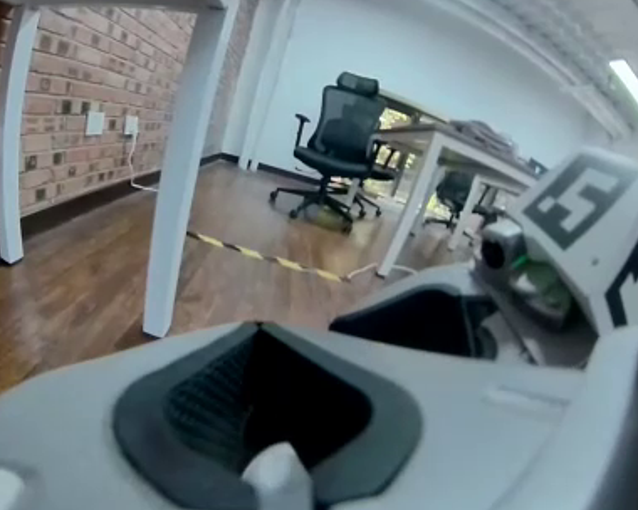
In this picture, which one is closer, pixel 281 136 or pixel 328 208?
pixel 328 208

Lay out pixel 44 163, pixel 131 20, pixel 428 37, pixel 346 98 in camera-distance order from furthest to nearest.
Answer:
1. pixel 428 37
2. pixel 346 98
3. pixel 131 20
4. pixel 44 163

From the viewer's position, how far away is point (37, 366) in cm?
27.9

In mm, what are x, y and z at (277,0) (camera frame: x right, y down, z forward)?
(-252, -2648, 1842)

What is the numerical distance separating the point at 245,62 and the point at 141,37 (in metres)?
1.916

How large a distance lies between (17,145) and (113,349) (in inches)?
20.63

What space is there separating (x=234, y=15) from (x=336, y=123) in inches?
64.83

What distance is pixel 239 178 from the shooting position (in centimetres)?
203.6

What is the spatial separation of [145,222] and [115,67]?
2.074ft

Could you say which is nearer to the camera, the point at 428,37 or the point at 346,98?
the point at 346,98

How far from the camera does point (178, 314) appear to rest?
57.8cm

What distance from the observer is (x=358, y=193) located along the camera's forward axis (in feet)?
8.241

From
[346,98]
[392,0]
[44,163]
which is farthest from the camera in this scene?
[392,0]

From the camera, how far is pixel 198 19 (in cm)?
23.7

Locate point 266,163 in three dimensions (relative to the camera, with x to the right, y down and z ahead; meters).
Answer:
(-0.557, -1.006, 2.637)

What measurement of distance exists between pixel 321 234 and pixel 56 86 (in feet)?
4.590

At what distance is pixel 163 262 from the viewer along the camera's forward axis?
0.405 metres

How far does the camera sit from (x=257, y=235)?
3.846ft

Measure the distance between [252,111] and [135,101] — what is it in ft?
5.539

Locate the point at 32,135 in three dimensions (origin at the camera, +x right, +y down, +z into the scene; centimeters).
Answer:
(-75.2, -28.8, 34.7)

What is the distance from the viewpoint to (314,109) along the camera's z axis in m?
2.439

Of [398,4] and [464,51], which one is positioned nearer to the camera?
[398,4]

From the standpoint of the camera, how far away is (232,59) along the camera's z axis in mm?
1775
